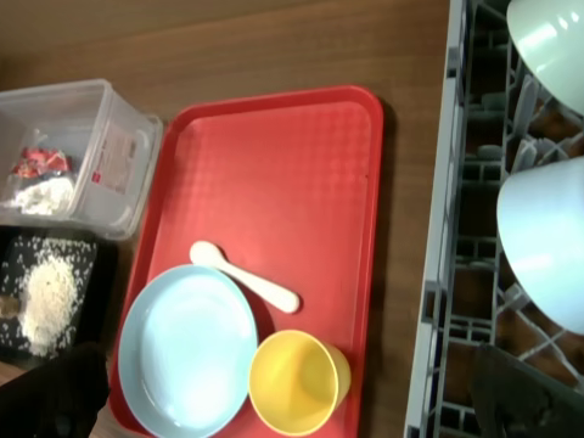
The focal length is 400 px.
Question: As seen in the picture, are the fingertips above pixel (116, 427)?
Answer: Yes.

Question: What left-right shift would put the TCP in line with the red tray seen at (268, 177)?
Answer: 2.5 centimeters to the left, roughly.

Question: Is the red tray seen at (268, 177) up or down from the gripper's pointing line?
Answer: Move the gripper down.

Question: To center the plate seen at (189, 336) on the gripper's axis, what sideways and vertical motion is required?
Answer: It's 11.4 centimeters to the left and 23.9 centimeters down in the gripper's frame.

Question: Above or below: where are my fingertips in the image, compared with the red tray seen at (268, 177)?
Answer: In the image, the fingertips are below the red tray seen at (268, 177).

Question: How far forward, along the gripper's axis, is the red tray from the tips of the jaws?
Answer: 37.6 centimeters along the approach axis.

